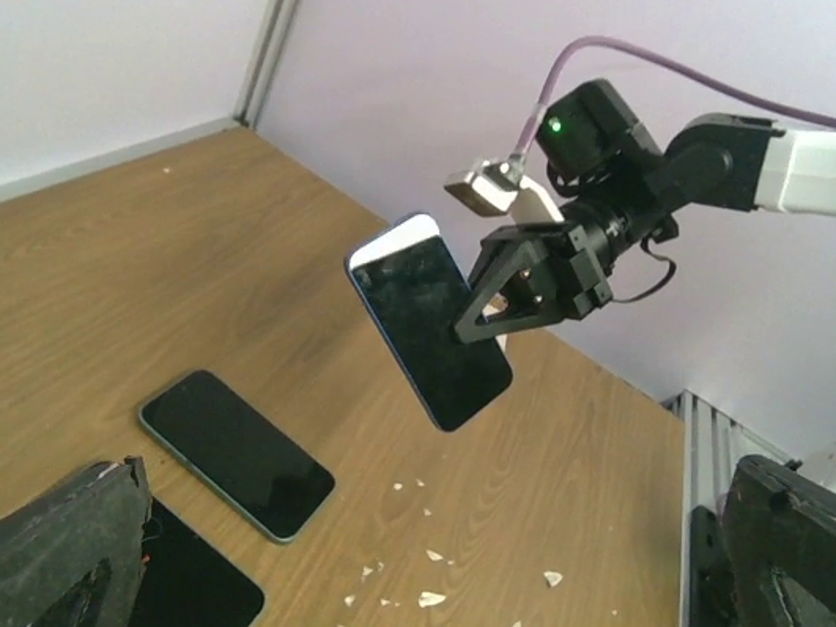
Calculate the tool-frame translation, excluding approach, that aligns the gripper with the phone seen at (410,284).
1.3 centimeters to the left / 11.1 centimeters down
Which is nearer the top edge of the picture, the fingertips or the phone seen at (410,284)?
the phone seen at (410,284)
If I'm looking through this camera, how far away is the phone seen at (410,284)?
41.3 centimeters
